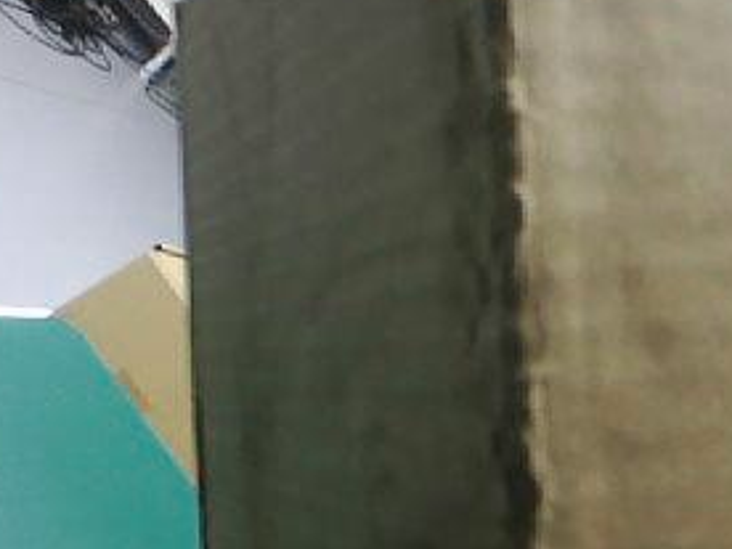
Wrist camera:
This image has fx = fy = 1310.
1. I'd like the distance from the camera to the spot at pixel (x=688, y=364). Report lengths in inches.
4.1 inches.
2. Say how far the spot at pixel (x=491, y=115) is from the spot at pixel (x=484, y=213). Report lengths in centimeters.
The distance is about 0.7 centimeters.
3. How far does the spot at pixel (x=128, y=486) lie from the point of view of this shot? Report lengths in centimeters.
That's 91.8 centimeters.
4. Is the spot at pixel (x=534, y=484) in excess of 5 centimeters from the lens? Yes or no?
Yes.
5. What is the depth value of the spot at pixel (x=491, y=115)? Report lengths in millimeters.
I'd say 98 millimeters.
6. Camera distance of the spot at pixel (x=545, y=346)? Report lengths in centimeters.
Around 9.7 centimeters.
